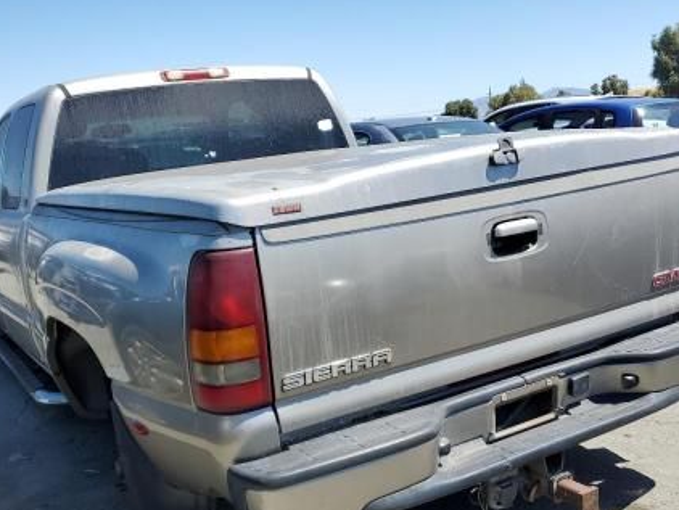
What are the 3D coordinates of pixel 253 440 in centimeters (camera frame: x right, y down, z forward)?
(-25, 55, 229)

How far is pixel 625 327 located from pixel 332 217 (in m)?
1.38

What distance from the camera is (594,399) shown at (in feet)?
9.75

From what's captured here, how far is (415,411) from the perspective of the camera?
2.53 meters

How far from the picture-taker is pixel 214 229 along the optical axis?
230 cm

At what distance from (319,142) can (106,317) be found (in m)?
2.22

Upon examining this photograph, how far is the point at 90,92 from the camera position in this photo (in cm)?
407

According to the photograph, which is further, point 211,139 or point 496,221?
point 211,139

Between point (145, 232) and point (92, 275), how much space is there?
1.16 feet

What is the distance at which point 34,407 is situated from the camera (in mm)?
5226

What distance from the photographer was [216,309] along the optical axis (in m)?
2.24

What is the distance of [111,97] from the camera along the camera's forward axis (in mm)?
4096

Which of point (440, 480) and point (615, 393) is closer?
point (440, 480)

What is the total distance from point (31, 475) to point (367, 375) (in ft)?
8.28

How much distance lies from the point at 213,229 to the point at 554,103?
9291 millimetres

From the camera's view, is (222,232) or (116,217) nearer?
(222,232)

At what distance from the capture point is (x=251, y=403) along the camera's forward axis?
2.30 metres

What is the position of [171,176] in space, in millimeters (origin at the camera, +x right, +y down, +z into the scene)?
(-708, -331, 3301)

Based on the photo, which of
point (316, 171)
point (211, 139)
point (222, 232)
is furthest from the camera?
point (211, 139)

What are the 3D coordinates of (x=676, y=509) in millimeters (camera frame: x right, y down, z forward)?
(1425, 1076, 3315)

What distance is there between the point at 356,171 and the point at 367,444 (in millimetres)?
844

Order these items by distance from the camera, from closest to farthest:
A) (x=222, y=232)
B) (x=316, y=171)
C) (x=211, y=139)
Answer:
(x=222, y=232) → (x=316, y=171) → (x=211, y=139)

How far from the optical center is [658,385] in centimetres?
299
